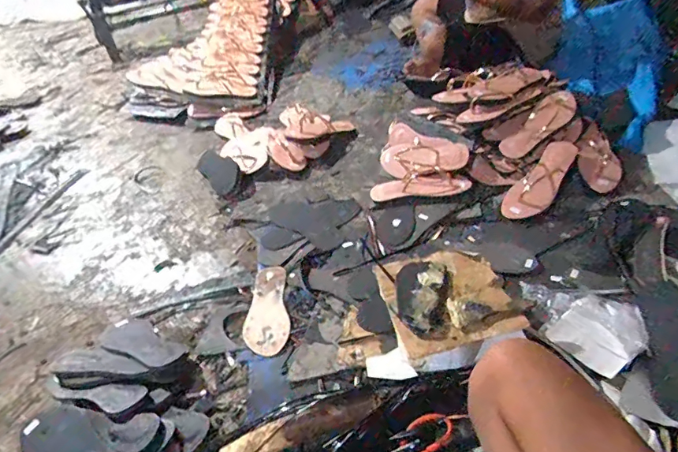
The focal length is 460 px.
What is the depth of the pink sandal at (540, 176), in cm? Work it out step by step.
Opposite edges: (574, 144), (509, 219)
Real span ≈ 23.5 cm
Span in pixels = √((574 − 509)² + (219 − 144)²) = 99 px
Distance = focal length × real span / span in pixels = 460 × 23.5 / 99 = 109.2 cm
